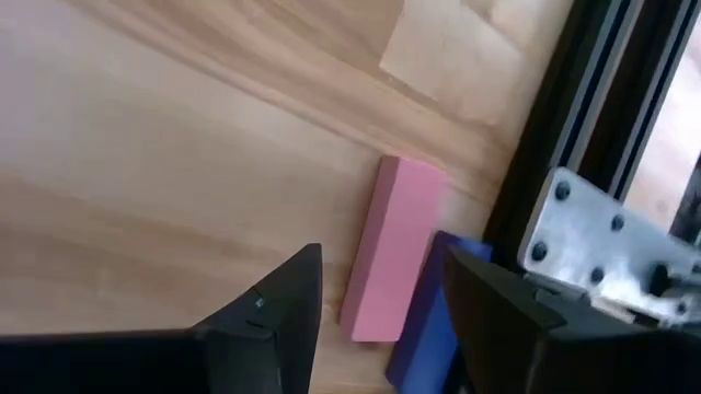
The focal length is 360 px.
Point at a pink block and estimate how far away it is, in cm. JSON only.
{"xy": [402, 213], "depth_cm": 15.0}
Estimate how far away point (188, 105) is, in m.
0.118
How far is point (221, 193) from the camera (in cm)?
12.7
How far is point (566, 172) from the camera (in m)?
0.178
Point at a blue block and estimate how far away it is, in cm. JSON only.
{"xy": [427, 345], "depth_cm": 16.7}
